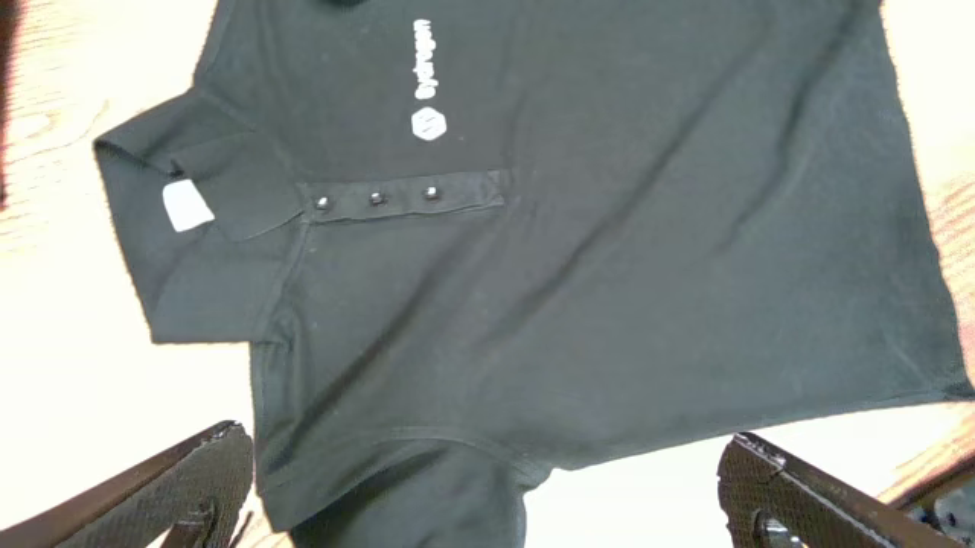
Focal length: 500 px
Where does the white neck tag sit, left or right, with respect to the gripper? left
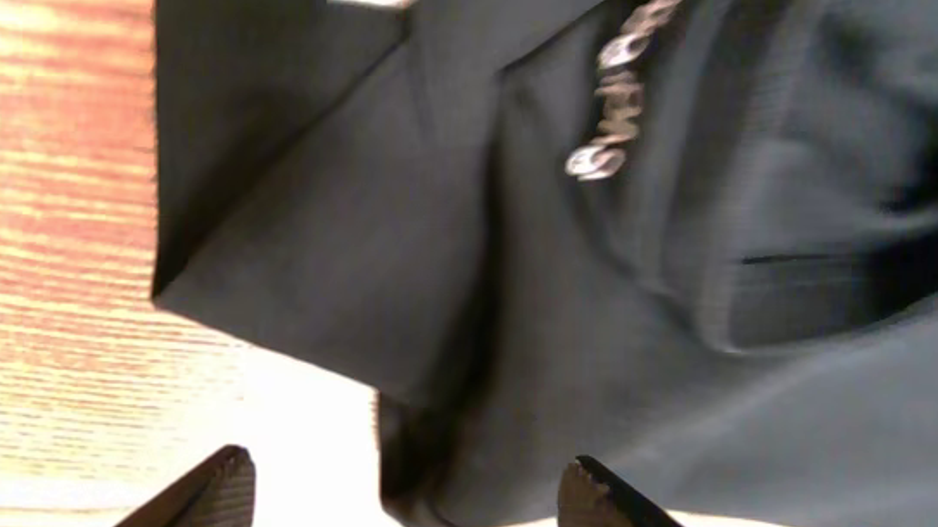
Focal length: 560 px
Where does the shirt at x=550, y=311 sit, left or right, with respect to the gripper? right
